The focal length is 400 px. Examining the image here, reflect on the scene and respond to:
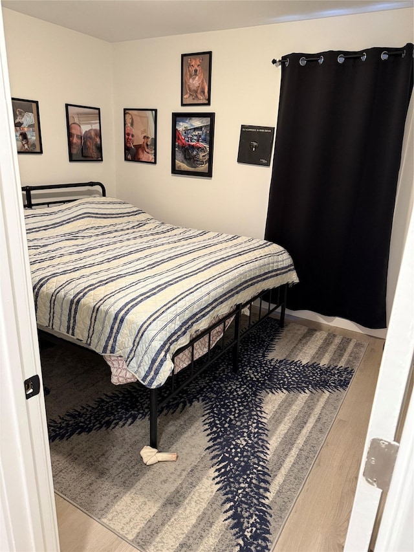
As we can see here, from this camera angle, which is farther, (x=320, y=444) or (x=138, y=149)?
(x=138, y=149)

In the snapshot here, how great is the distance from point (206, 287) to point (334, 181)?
1.53 m

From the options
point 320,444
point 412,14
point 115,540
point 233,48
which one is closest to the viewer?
point 115,540

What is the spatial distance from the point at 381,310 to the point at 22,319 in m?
2.85

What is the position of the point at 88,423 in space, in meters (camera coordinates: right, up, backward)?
(-0.64, -0.80, -2.16)

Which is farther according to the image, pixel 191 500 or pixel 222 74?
pixel 222 74

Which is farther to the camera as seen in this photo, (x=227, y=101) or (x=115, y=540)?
(x=227, y=101)

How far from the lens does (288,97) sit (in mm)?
3104

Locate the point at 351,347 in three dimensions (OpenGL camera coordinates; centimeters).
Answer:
(113, -56, -309)

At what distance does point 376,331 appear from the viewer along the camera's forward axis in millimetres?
3250

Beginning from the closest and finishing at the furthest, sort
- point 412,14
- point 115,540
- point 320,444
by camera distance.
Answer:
point 115,540
point 320,444
point 412,14

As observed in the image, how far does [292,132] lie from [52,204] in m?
2.24

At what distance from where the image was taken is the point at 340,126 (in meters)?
2.98

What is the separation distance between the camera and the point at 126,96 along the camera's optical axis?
4.00 metres

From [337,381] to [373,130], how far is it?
1801 mm

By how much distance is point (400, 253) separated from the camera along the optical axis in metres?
2.96

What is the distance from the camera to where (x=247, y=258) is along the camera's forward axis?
2754 mm

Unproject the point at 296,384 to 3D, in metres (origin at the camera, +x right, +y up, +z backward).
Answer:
(0.59, -0.71, -2.59)

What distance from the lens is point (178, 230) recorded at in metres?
3.50

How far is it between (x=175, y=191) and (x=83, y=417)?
2427 millimetres

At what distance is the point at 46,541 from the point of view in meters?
1.09

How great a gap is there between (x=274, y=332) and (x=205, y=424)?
130cm

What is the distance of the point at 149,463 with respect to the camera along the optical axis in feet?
6.23
